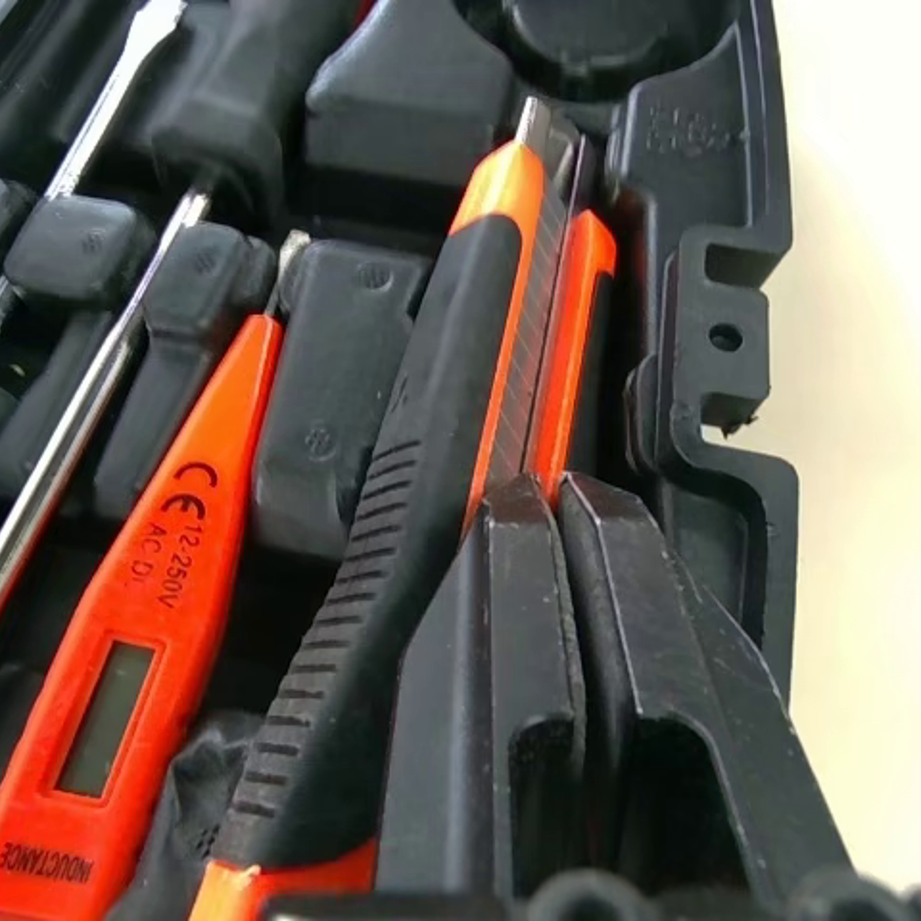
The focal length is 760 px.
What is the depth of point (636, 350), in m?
0.115
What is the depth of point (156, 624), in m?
0.093
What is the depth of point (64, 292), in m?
0.113
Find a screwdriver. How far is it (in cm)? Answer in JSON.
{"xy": [56, 849], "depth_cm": 8.2}
